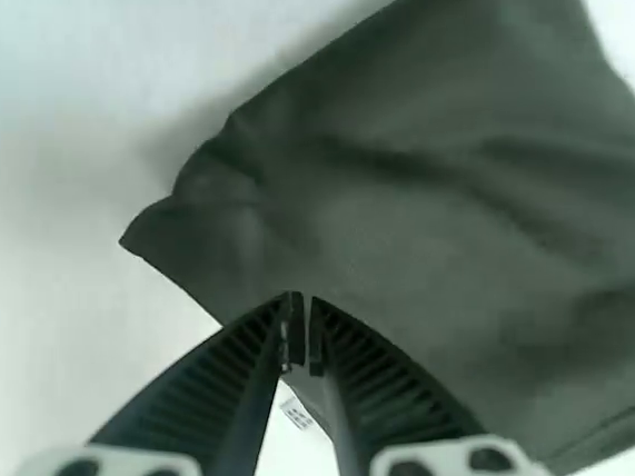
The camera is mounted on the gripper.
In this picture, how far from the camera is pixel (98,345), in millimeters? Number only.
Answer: 195
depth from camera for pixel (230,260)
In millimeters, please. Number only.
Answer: 178
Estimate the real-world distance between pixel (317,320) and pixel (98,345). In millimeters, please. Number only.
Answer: 114
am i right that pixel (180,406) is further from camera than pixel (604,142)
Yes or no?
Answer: No.
